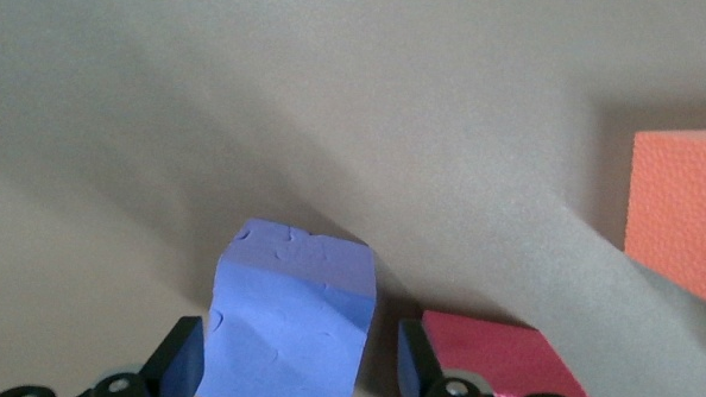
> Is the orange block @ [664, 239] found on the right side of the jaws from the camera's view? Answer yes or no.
Yes
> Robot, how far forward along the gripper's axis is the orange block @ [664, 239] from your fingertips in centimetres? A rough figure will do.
3
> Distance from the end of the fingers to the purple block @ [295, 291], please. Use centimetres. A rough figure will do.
2
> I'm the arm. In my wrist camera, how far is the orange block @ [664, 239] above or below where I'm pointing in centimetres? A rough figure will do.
3 up
